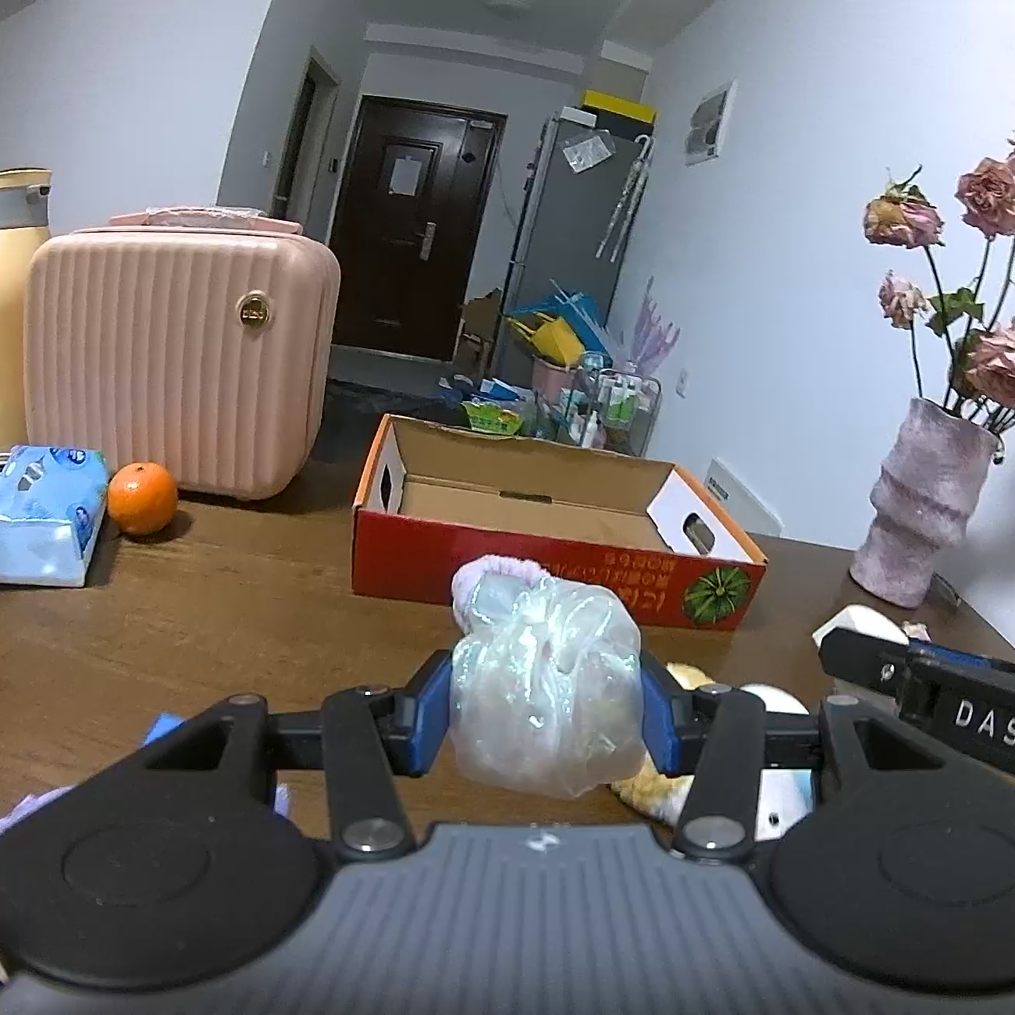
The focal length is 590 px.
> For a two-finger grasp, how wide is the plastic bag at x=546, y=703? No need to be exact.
about 0.04 metres
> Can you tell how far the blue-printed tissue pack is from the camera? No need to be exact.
about 0.31 metres
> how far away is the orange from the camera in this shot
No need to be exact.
about 0.38 metres
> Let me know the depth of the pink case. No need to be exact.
about 0.39 metres
